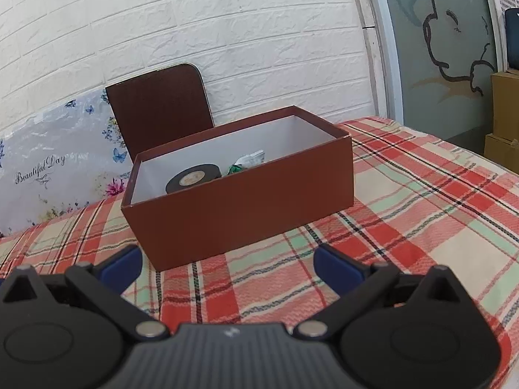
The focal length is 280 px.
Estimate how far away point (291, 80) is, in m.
0.625
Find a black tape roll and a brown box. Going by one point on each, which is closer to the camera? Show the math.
Black tape roll: pixel (202, 173), depth ≈ 35.7 cm
Brown box: pixel (303, 183), depth ≈ 30.8 cm
Compare the depths: 30.8 < 35.7
Closer: brown box
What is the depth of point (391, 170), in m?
0.388
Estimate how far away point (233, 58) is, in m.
0.580
